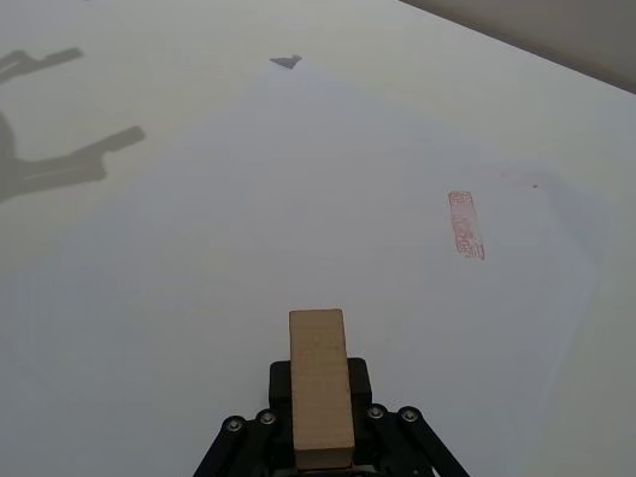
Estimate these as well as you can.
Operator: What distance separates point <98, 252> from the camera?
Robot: Its depth is about 0.210 meters.
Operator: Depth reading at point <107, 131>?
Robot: Estimated at 0.253 meters.
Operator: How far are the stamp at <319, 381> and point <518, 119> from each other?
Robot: It comes to 0.209 meters.
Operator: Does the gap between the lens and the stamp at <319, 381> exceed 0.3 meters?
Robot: No
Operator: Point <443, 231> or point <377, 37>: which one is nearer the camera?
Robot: Looks like point <443, 231>.
